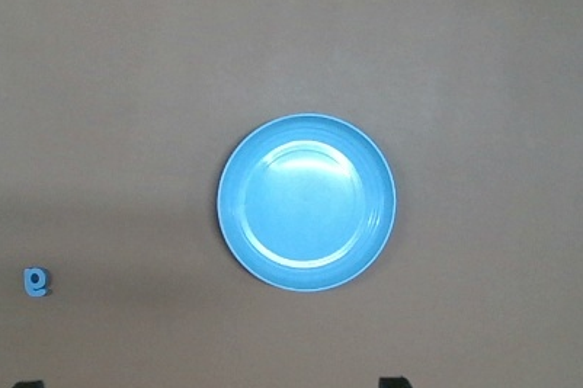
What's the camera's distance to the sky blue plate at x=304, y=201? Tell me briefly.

I'd say 639 millimeters.

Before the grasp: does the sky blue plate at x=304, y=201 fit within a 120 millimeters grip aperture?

no

